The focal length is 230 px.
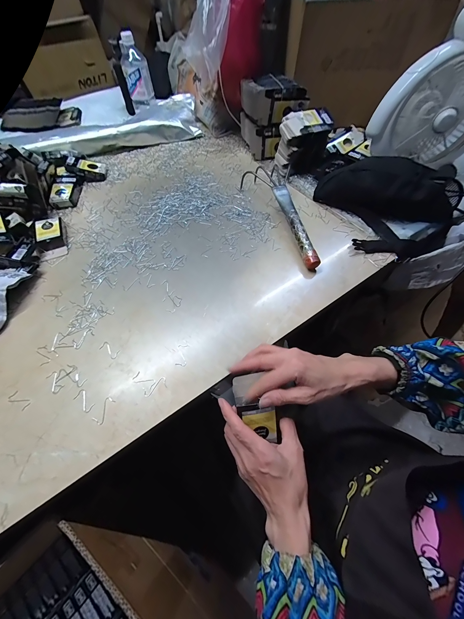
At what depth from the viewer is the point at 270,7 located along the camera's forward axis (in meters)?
0.53

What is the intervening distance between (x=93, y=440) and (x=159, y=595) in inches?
8.96

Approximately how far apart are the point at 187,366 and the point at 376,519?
0.902ft

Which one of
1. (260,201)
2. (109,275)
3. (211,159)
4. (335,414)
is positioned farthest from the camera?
(211,159)

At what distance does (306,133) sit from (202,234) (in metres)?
0.34

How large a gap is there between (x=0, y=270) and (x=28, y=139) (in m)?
0.44

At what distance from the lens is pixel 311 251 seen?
437mm

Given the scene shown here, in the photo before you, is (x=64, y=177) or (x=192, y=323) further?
(x=64, y=177)

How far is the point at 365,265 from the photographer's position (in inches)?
17.98

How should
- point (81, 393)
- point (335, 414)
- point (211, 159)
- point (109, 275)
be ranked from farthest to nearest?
point (211, 159), point (335, 414), point (109, 275), point (81, 393)

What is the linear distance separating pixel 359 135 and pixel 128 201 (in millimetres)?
648

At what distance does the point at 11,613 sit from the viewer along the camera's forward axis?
1.132 ft

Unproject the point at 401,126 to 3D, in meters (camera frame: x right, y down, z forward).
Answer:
(0.393, -0.425, 0.542)

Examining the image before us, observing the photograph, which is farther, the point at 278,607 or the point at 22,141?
the point at 22,141

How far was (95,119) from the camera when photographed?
830 millimetres

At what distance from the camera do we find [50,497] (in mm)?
285

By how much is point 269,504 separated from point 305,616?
0.276ft

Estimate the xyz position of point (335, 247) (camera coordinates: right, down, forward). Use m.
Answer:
(0.215, -0.129, 0.484)

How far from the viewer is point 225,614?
0.42 m

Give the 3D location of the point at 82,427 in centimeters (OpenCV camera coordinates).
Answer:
(-20.7, 16.3, 32.2)

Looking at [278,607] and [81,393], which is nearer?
[278,607]

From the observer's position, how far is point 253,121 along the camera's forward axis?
1.978 ft

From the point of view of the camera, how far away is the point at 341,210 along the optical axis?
1.758 ft
